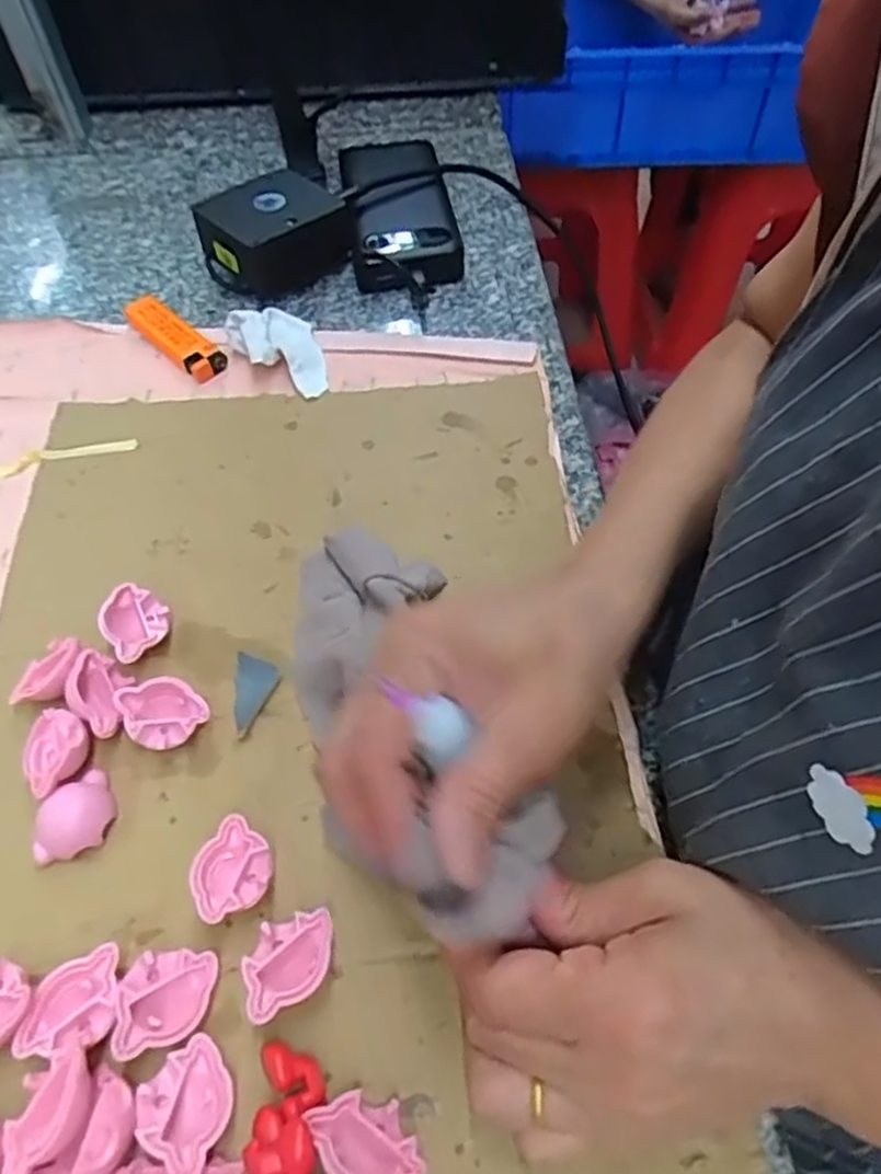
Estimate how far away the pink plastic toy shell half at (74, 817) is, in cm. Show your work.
Edge pixels: (101, 771), (37, 864)
True size ≈ 4.4 cm
Apparent size = sqrt((101 - 37)^2 + (864 - 771)^2) = 113 px
Focal length ≈ 770 px
Distance = focal length * true size / apparent size = 770 * 4.4 / 113 = 30.0 cm
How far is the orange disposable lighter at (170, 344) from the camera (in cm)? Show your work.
Edge pixels: (130, 301), (220, 373)
True size ≈ 7.0 cm
Apparent size = sqrt((220 - 130)^2 + (373 - 301)^2) = 115 px
Distance = focal length * true size / apparent size = 770 * 7.0 / 115 = 46.9 cm
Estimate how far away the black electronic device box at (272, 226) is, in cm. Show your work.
Edge pixels: (205, 261), (349, 211)
True size ≈ 9.9 cm
Apparent size = sqrt((349 - 205)^2 + (261 - 211)^2) = 152 px
Distance = focal length * true size / apparent size = 770 * 9.9 / 152 = 50.2 cm
